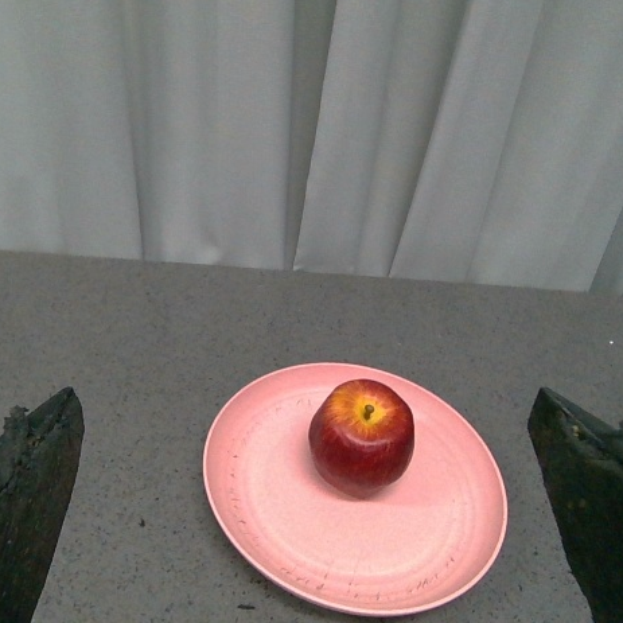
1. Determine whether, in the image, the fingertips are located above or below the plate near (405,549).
In the image, the fingertips are above the plate near (405,549).
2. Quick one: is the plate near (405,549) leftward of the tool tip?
no
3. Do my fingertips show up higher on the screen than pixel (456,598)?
Yes.
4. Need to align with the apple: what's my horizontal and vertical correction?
For a straight-on approach to the apple, shift the end effector 6.9 centimetres right and 19.9 centimetres down.
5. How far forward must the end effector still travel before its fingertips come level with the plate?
The forward offset of the plate from the gripper's fingertips along the gripper's pointing direction is 16.4 centimetres.
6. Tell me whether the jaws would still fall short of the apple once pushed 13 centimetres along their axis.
yes
